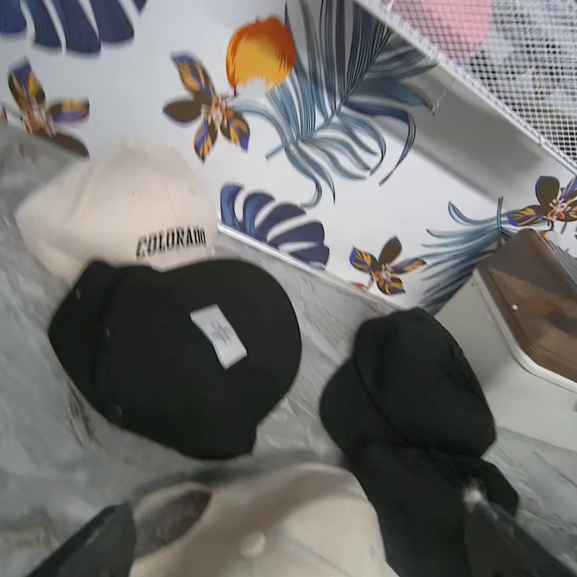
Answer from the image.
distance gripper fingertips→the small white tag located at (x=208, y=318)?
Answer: 24.5 centimeters
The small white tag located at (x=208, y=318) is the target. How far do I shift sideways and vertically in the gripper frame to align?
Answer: left: 8.1 centimeters, then down: 5.9 centimeters
